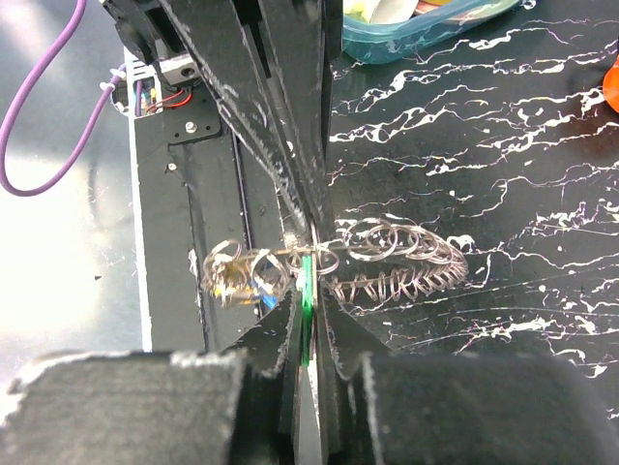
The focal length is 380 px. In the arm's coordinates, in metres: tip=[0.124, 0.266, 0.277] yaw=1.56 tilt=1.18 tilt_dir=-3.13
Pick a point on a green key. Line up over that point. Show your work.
Green key: at (307, 291)
Spot straight below the gripper: (308, 286)
Error right in the picture ≈ 0.003 m
Error up in the picture ≈ -0.008 m
Picture right, in the arm's axes = (cos(yaw), sin(yaw)) = (cos(1.56), sin(1.56)) = (0.011, 1.000)
Picture up, in the arm's axes = (-sin(yaw), cos(yaw)) = (-1.000, 0.011)
Move = error right × picture right + error up × picture up = 0.003 × (0.011, 1.000) + (-0.008) × (-1.000, 0.011) = (0.008, 0.003) m
Target = tip + move = (0.124, 0.266) + (0.008, 0.003) = (0.132, 0.269) m
Length of the move = √(0.008² + 0.003²) = 0.009 m
Lined up before the move (within 0.02 m)? 0.009 < 0.02, so yes
